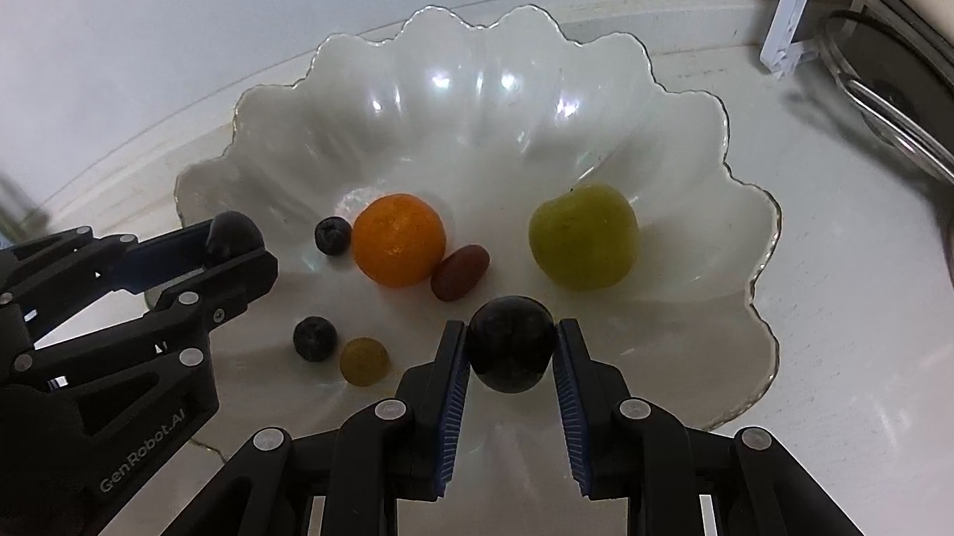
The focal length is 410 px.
If I poke the blueberry on its right side, will it slide toward the centre of the photo?

no

Suppose the right arm holds the dull green round fruit at x=582, y=235 and the left arm holds the small yellow fruit at x=364, y=362, each across its width. Which arm has its fingers farther apart, right arm or left arm?

right arm

If one person said the dull green round fruit at x=582, y=235 is left of the blueberry and another said the blueberry is left of the dull green round fruit at x=582, y=235, which claim would be right, the second claim or the first claim?

the second claim

Looking through the camera, which side of the dull green round fruit at x=582, y=235 does the bright orange mandarin at x=397, y=238 not sit on, left or right?

right

